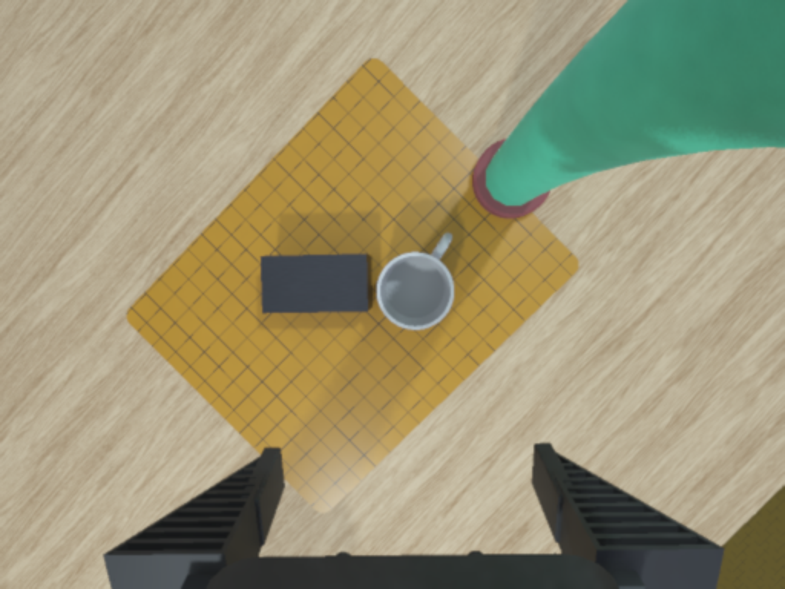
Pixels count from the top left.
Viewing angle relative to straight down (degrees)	4
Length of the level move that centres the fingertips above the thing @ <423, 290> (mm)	56
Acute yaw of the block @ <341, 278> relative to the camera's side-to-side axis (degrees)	1
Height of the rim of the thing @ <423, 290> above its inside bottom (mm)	73
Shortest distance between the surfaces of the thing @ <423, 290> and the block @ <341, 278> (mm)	11
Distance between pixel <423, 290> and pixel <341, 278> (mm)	109
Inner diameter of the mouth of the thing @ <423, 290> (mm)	74
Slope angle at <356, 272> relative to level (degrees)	0
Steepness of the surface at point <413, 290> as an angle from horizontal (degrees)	0
